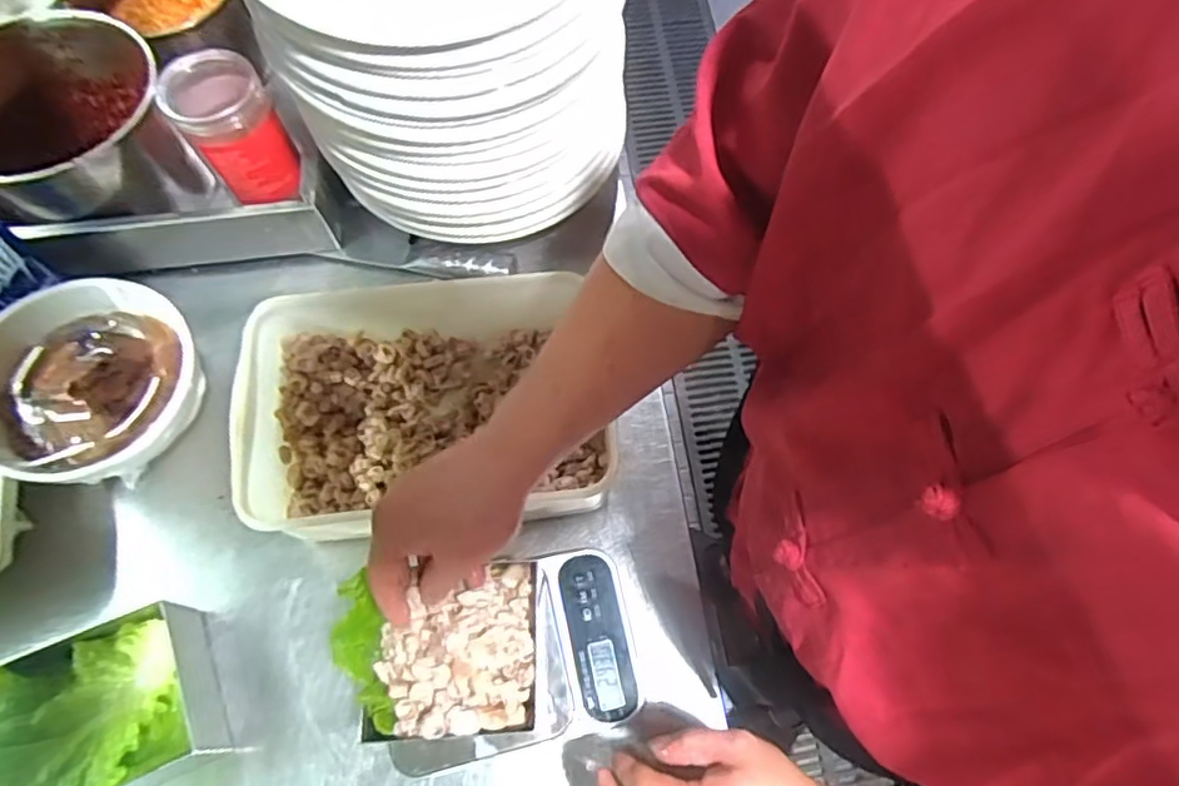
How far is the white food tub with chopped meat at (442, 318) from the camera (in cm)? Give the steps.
Endpoints: (228, 472), (614, 433)
Real size ≈ 33.5 cm
Size in the image = √((614 − 228)² + (472 − 433)²) = 388 px
Focal length ≈ 710 px
Distance from the camera = focal length × real size / size in the image = 710 × 33.5 / 388 = 61.3 cm
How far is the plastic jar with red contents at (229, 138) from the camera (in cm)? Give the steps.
Endpoints: (183, 55), (286, 202)
Real size ≈ 17.0 cm
Size in the image = √((286 − 183)² + (202 − 55)²) = 179 px
Distance from the camera = focal length × real size / size in the image = 710 × 17.0 / 179 = 67.4 cm
